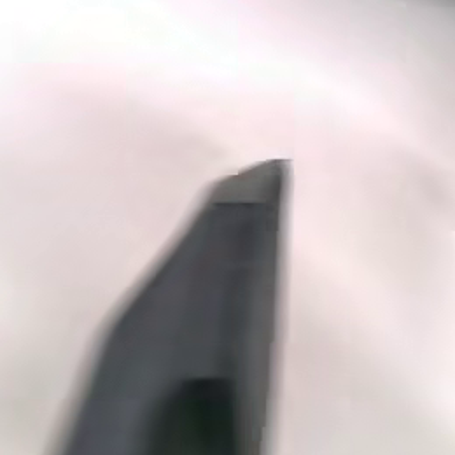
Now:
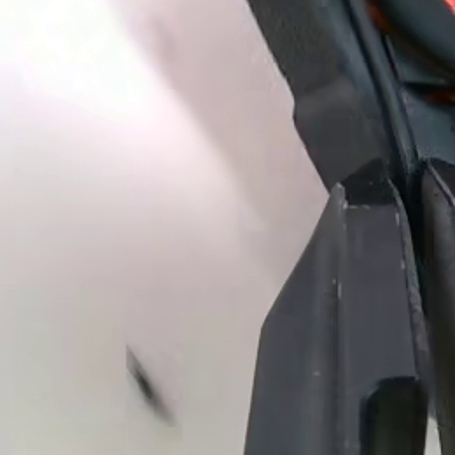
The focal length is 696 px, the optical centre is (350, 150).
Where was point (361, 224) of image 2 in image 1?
on the gripper
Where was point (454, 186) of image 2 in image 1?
on the gripper
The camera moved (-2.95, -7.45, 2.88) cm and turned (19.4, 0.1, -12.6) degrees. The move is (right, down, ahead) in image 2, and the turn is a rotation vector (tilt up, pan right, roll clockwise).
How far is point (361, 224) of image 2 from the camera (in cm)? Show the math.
In image 1: it moves with the camera, so can't triangulate
Depth by eye ≈ 6.9 cm
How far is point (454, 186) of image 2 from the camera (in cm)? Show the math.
In image 1: it moves with the camera, so can't triangulate
Depth by eye ≈ 7.6 cm
